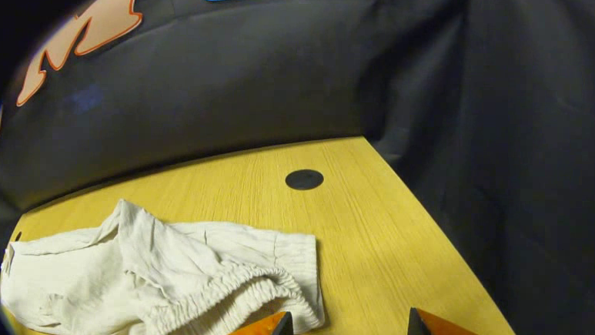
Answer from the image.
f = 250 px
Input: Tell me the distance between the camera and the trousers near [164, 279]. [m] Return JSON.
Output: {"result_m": 0.191}
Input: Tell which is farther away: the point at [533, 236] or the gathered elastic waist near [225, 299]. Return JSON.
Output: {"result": "point at [533, 236]"}
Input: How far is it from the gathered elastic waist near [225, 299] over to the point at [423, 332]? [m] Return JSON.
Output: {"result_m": 0.143}
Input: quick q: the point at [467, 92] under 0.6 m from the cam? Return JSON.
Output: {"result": true}
